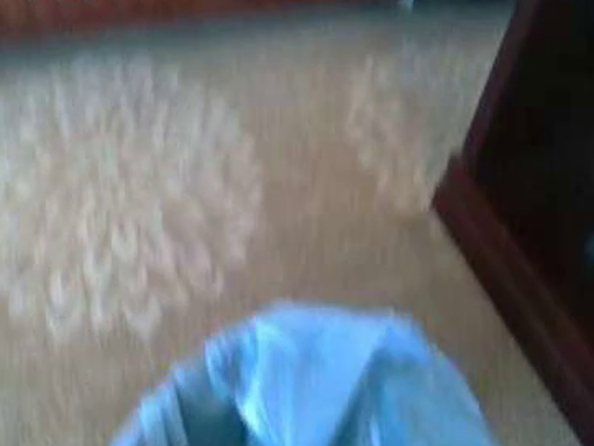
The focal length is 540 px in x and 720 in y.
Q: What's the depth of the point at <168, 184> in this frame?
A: 0.756 metres
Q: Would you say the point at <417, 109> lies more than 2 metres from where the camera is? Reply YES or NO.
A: NO
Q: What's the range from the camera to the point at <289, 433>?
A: 0.300 metres
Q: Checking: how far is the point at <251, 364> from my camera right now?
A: 0.310 metres
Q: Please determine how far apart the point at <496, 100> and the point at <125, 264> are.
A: 0.493 metres
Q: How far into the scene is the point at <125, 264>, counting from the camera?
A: 0.658 metres
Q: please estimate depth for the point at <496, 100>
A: 0.718 metres
